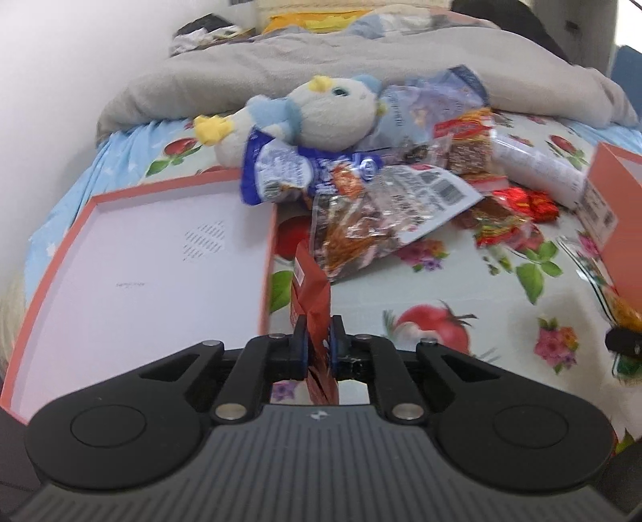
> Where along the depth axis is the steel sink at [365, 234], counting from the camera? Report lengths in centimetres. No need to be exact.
I can't spot any steel sink.
